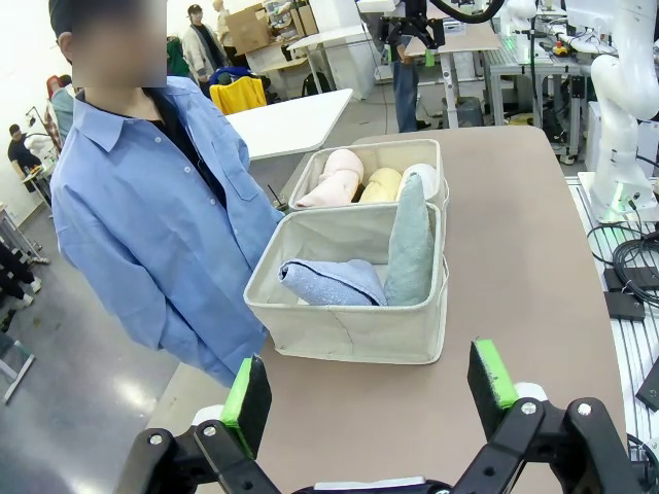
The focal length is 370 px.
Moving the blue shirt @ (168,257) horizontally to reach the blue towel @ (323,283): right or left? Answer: right
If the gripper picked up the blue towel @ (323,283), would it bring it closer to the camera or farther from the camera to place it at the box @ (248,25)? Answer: farther
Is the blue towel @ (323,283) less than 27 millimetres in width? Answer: nope
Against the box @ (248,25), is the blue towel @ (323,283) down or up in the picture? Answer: down
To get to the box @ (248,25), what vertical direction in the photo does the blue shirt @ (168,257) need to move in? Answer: up
